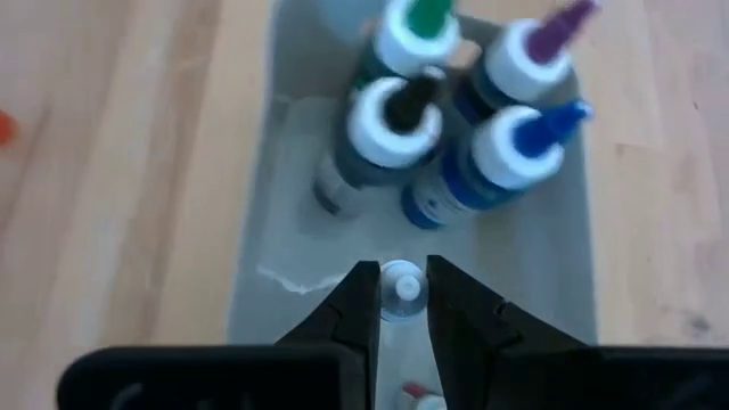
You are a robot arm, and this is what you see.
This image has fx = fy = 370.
Question: Depth estimate for the blue-tipped bottle at (x=492, y=165), please. [mm]
Answer: 131 mm.

Question: The blue-tipped bottle at (x=492, y=165): how wide in mm?
Answer: 29 mm.

